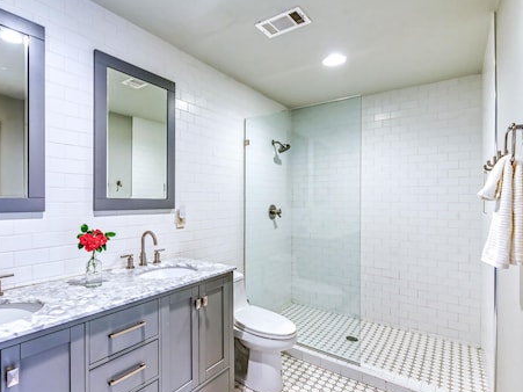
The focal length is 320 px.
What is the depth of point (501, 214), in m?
1.074
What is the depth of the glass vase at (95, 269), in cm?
165.6
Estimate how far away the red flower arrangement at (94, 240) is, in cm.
158.4
